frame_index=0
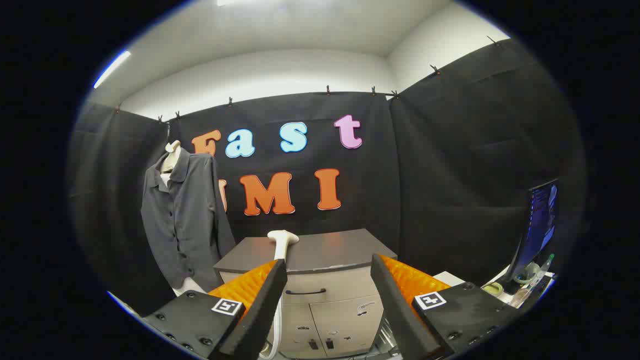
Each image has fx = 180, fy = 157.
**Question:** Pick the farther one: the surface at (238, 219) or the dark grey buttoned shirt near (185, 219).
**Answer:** The surface at (238, 219)

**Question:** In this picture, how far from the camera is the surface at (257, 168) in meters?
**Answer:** 1.27 m

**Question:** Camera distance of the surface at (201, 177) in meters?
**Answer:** 0.58 m

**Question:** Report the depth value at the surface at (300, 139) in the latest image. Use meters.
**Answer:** 1.30 m

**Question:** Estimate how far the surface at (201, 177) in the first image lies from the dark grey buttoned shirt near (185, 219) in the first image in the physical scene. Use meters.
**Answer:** 0.20 m

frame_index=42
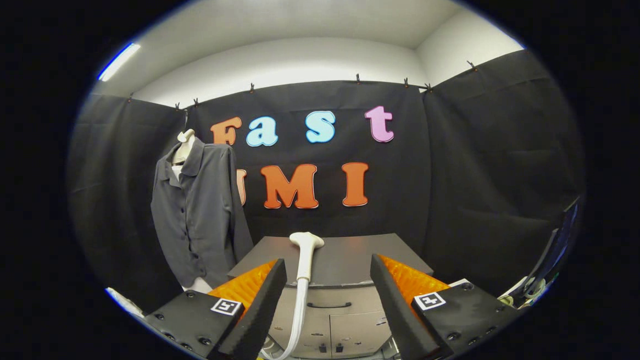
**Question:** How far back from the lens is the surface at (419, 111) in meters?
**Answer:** 1.11 m

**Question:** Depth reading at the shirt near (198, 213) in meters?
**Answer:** 0.51 m

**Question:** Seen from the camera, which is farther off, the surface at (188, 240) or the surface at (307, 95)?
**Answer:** The surface at (307, 95)

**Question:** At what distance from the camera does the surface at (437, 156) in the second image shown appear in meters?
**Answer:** 1.06 m

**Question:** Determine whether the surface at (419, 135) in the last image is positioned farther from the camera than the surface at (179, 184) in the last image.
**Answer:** Yes

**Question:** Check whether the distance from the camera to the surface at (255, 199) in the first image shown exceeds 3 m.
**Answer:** No

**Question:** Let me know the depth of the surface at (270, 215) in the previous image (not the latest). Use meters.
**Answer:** 1.29 m

